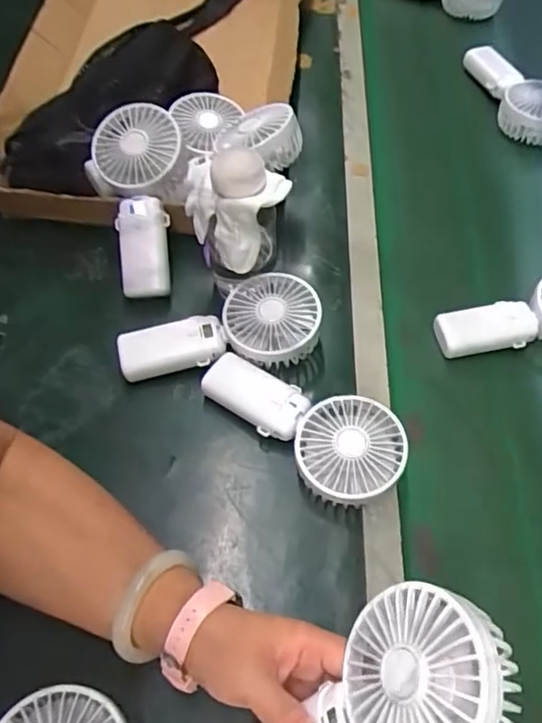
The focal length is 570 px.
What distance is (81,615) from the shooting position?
390 mm

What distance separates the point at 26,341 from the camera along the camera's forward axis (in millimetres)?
540

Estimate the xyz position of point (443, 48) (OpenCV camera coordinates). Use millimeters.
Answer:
(251, -454, 840)

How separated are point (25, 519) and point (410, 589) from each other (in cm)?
27.4

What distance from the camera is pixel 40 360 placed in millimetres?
532

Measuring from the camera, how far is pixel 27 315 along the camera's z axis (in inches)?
21.70

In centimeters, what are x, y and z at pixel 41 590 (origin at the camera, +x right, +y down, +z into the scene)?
(-16.0, 16.0, 40.0)

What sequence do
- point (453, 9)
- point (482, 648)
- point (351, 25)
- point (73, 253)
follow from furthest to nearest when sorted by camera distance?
point (453, 9) > point (351, 25) > point (73, 253) > point (482, 648)

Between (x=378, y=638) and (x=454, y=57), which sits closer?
(x=378, y=638)

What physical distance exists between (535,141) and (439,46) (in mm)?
247

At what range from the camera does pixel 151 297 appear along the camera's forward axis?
22.00 inches

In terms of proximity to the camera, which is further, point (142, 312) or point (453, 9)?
point (453, 9)

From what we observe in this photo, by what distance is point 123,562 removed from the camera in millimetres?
392

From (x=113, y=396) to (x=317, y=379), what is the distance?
0.631 ft

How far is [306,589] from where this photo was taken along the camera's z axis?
43.2 centimetres

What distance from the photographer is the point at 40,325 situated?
1.795 ft

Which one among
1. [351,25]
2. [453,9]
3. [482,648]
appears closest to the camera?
[482,648]

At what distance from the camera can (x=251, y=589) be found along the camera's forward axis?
43.7cm

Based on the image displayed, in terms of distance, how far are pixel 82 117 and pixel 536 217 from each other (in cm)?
59.1

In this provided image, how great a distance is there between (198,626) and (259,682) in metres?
0.05

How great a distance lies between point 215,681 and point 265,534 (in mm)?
126

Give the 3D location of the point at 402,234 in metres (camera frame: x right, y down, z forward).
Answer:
(0.225, -0.218, 0.983)

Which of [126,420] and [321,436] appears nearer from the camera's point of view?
[321,436]
